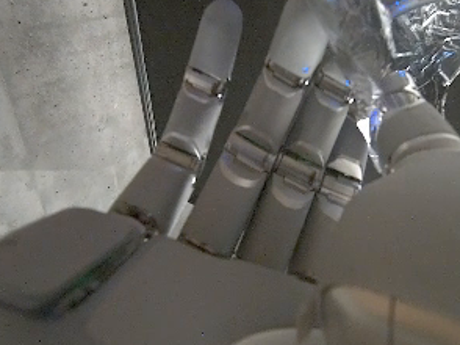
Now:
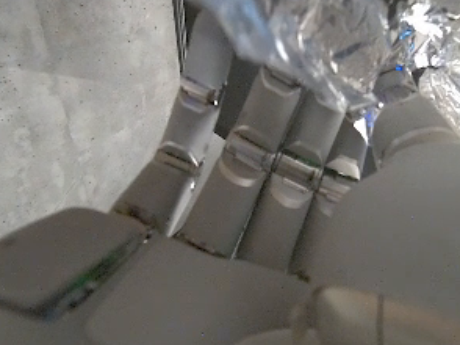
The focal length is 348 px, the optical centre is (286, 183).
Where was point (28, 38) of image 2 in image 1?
[8, 142]
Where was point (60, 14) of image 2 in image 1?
[36, 117]
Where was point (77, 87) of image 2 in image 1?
[53, 178]
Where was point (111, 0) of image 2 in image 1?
[82, 98]
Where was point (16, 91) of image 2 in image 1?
out of view
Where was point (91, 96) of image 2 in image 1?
[66, 185]
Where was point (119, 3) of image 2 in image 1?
[89, 99]
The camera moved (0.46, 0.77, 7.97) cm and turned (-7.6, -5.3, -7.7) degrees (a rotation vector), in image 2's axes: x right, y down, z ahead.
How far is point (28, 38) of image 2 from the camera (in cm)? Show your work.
Match in image 1: (8, 142)
Lens distortion: small, but non-square pixels can throw off triangulation
Depth ≈ 61.0 cm
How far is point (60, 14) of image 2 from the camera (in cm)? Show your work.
Match in image 1: (36, 117)
Lens distortion: small, but non-square pixels can throw off triangulation
Depth ≈ 63.8 cm
